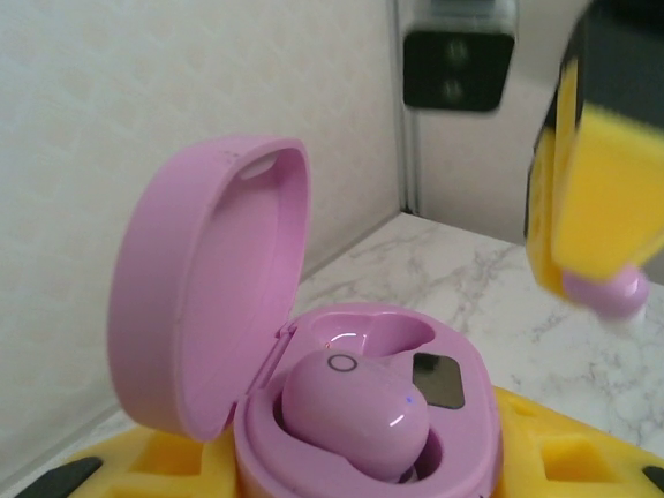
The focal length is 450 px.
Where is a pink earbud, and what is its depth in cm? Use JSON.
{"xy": [347, 406], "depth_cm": 5.7}
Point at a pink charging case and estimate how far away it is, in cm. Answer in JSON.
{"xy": [205, 345], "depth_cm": 7.0}
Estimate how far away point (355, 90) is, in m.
0.707
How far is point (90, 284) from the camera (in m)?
0.480
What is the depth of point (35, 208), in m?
0.418
